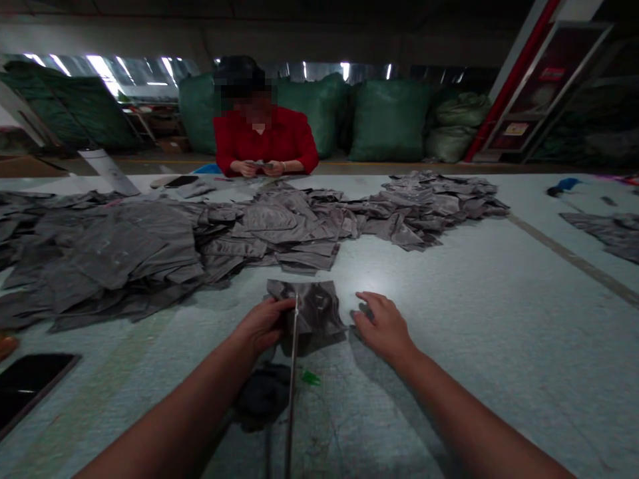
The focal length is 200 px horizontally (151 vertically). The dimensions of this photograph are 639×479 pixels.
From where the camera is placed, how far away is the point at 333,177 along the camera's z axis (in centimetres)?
103.9

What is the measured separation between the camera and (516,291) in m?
0.404

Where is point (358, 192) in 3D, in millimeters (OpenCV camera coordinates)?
(168, -267, 845)

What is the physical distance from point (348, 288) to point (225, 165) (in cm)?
96.4

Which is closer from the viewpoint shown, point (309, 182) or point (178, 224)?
point (178, 224)

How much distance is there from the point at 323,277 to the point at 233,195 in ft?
2.067

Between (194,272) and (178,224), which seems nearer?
(194,272)

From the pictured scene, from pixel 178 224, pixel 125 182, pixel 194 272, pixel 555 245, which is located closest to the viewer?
pixel 194 272

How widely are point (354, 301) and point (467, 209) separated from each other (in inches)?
21.37

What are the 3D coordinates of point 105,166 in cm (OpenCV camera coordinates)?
(-77.1, -35.6, 80.3)

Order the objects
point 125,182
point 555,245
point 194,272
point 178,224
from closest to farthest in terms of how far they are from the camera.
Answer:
1. point 194,272
2. point 178,224
3. point 555,245
4. point 125,182

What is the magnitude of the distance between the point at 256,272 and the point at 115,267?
240 millimetres

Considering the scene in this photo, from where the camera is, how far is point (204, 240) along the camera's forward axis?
471 mm

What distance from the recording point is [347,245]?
0.550 meters

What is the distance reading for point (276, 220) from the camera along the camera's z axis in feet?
1.876

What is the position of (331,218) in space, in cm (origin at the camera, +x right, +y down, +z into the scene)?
(3.7, -8.2, 58.3)

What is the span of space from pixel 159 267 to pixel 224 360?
262 mm

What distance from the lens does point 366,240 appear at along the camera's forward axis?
0.567m

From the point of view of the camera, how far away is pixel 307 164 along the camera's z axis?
1014 millimetres

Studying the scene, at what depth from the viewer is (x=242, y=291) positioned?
0.433 meters

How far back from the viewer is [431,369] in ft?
0.815

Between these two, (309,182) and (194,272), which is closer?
(194,272)

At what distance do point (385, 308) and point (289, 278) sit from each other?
0.217 m
